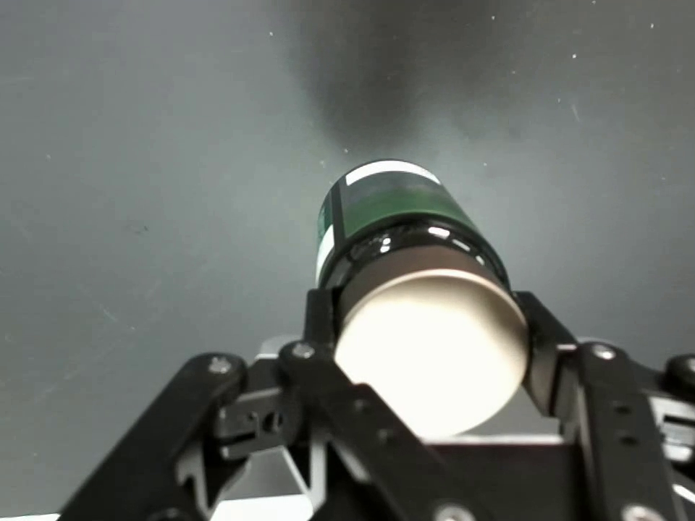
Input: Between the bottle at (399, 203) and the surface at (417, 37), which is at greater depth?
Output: surface at (417, 37)
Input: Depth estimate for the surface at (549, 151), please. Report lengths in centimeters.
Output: 35.8
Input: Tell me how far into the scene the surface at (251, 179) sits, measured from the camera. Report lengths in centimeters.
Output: 37.1
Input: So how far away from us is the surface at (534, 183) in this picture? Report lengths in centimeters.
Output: 36.7
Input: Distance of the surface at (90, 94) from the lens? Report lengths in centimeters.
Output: 35.2
